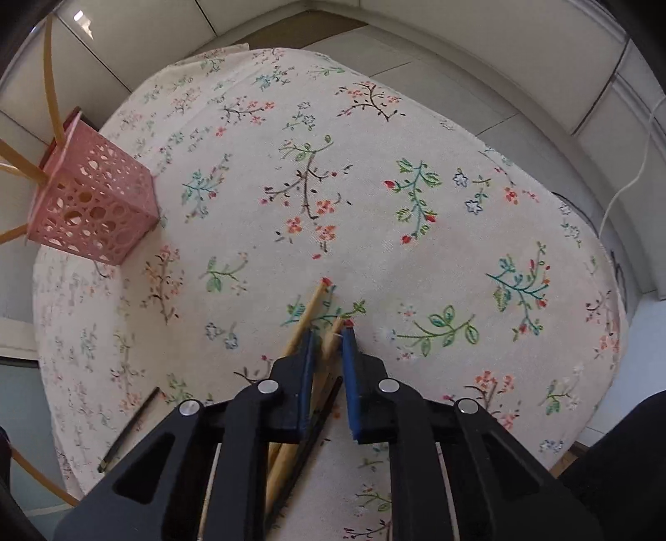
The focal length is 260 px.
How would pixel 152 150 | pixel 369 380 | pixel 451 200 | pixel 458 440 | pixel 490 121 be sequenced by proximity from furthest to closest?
pixel 490 121, pixel 152 150, pixel 451 200, pixel 369 380, pixel 458 440

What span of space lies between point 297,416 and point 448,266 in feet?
0.331

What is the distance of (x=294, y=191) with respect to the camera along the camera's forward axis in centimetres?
14.8

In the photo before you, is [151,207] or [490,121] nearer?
[151,207]

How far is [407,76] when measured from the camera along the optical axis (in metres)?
0.477

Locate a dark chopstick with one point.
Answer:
(129, 429)

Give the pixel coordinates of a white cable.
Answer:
(633,181)

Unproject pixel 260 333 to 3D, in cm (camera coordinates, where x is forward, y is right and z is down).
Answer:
(13.4, -3.7, 3.1)

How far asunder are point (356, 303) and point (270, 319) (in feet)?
0.153

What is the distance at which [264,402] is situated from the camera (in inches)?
2.72

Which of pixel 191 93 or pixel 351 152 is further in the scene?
pixel 191 93

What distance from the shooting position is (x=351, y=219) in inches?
5.41

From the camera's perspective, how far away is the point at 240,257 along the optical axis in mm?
146

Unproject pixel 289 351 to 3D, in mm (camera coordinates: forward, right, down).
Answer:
(124, -20, 38)

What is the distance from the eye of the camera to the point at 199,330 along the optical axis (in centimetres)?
14.1

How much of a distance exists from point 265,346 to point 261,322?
1.3 centimetres

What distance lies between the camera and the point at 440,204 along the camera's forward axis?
130 mm

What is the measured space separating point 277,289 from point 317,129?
0.111 meters

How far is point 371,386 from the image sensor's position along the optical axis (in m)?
0.078
